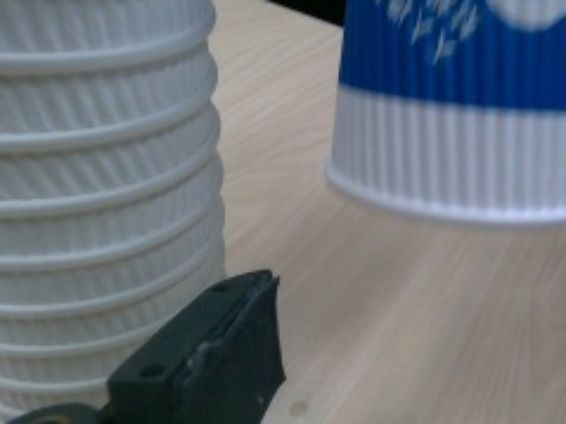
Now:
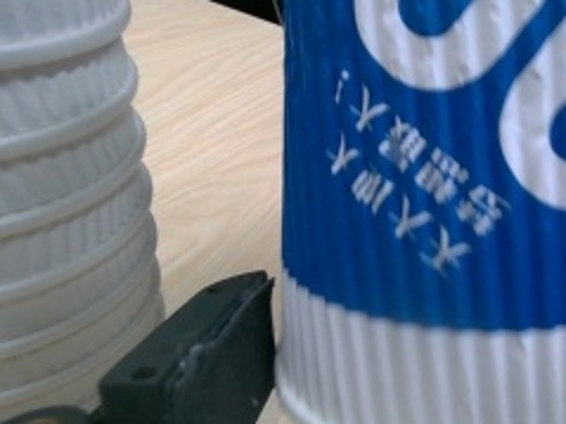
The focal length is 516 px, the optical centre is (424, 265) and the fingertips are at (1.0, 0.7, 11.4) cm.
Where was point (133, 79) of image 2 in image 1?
[213, 77]
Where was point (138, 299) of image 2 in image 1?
[208, 267]
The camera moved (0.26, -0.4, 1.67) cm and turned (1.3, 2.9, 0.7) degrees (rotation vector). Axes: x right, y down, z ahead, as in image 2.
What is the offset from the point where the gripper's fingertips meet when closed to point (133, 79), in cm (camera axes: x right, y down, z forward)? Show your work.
Same point in image 1: (213, 77)
Lens distortion: small
Without the rotation = (213, 77) rotated by (-1.3, -2.9, -0.7) degrees = (181, 89)
Disparity in x = 181 − 133 = 48 px
Pixels from centre = 181 − 424 = -243 px
Depth = (focal length × move right − pixels from centre × move ahead) / disparity = (516 × 0.26 − (-243) × 1.67) / 48 = (134.16 − (-405.81)) / 48 = 539.97 / 48 = 11.2 cm
Right of the camera = (x − centre x) × depth / focal length = (133 − 424) × 11.2 / 516 = -6.3 cm
Down from the camera = (y − centre y) × depth / focal length = (79 − 265) × 11.2 / 516 = -4.0 cm
Offset = (right, down, depth) − fingertips = (-6.3, -4.0, 11.2) − (1.0, 0.7, 11.4) = (-7.3, -4.7, -0.2) cm
Between the fingers? no
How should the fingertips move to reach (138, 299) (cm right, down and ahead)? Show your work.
Same point in image 1: (208, 267)
Lens distortion: small
Without the rotation = (208, 267) rotated by (-1.3, -2.9, -0.7) degrees = (177, 282)
Disparity in x = 177 − 138 = 39 px
Pixels from centre = 177 − 424 = -247 px
Depth = (focal length × move right − pixels from centre × move ahead) / disparity = (516 × 0.26 − (-247) × 1.67) / 39 = (134.16 − (-412.49)) / 39 = 546.65 / 39 = 14.0 cm
Right of the camera = (x − centre x) × depth / focal length = (138 − 424) × 14.0 / 516 = -7.8 cm
Down from the camera = (y − centre y) × depth / focal length = (299 − 265) × 14.0 / 516 = 0.9 cm
Offset = (right, down, depth) − fingertips = (-7.8, 0.9, 14.0) − (1.0, 0.7, 11.4) = (-8.8, 0.2, 2.6) cm
Between the fingers? no
